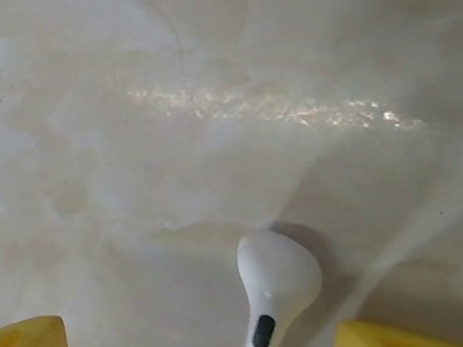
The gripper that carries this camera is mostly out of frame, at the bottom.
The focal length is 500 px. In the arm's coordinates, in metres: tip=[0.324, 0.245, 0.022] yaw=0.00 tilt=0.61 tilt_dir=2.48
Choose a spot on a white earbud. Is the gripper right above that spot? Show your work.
White earbud: pixel (281, 274)
Going straight down, the gripper lands at: (228, 318)
Gap right in the image ≈ 0.013 m
Gap up in the image ≈ 0.012 m
Image right, in the arm's axes = (cos(yaw), sin(yaw)) = (cos(0.00), sin(0.00)) = (1.000, 0.000)
Image up, in the arm's axes = (-sin(yaw), cos(yaw)) = (0.000, 1.000)
Move = gap right × image right + gap up × image up = 0.013 × (1.000, 0.000) + 0.012 × (0.000, 1.000) = (0.013, 0.012) m
Goal = tip + move = (0.324, 0.245) + (0.013, 0.012) = (0.337, 0.257) m
Length of the move = √(0.013² + 0.012²) = 0.018 m
Lined up (within 0.02 m)? 0.018 < 0.02, so yes
